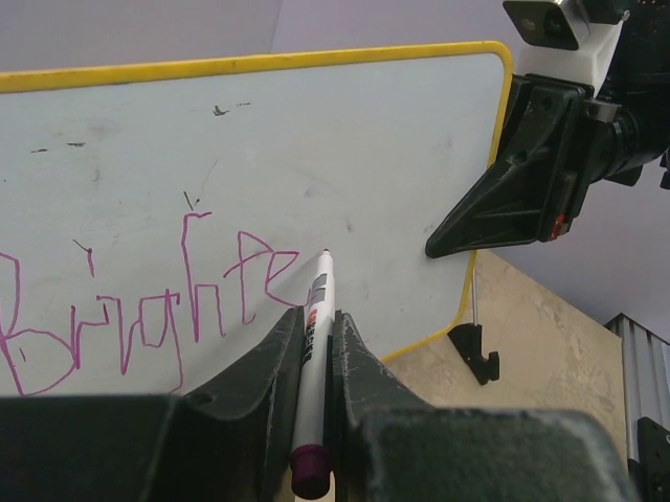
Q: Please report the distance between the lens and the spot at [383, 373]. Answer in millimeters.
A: About 91 mm.
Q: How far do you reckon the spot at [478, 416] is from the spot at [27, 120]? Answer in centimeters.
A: It's about 16.2 cm.
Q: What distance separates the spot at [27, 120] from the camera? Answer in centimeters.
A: It's about 13.3 cm away.
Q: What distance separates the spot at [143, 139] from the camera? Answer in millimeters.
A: 152 mm, roughly.
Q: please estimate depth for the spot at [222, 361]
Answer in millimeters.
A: 216 mm.
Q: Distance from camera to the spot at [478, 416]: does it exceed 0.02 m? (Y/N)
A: Y
